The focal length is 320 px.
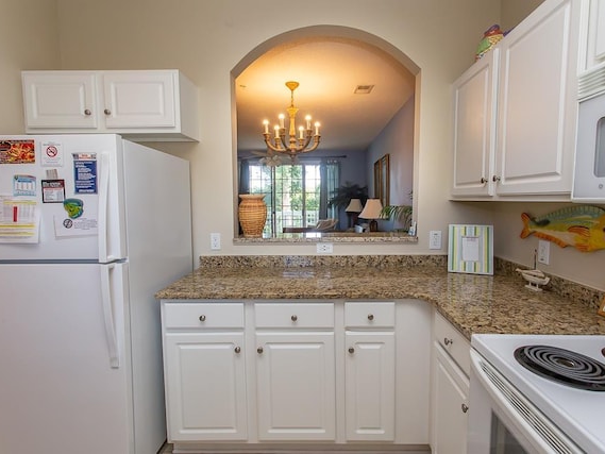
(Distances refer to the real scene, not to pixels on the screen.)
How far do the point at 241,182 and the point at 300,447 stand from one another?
7321 mm

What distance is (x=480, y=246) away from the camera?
1888 mm

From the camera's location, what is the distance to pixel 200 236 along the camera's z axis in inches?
86.0

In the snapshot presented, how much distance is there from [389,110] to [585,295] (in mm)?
3910

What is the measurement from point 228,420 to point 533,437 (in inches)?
56.3

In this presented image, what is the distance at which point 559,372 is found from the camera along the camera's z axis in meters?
0.77

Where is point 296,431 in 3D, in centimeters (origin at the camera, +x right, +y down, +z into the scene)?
(-3, 105, 167)

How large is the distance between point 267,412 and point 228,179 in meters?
1.39

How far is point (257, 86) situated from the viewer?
3813mm

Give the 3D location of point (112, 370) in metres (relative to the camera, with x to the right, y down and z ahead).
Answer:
(-0.85, 0.64, 1.49)

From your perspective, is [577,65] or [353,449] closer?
[577,65]

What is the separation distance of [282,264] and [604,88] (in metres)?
1.74

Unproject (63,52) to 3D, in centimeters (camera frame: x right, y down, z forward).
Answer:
(-154, -113, 217)

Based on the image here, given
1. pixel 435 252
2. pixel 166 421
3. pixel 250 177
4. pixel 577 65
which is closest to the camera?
pixel 577 65

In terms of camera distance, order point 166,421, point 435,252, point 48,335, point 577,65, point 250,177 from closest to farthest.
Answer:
point 577,65 → point 48,335 → point 166,421 → point 435,252 → point 250,177

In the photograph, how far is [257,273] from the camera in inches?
78.7

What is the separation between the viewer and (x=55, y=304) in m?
1.46

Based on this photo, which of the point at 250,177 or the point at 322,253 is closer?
the point at 322,253

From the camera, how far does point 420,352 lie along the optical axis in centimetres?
160

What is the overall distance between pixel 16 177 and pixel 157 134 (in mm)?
704

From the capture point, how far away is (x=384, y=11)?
202cm

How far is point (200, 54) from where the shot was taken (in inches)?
83.1
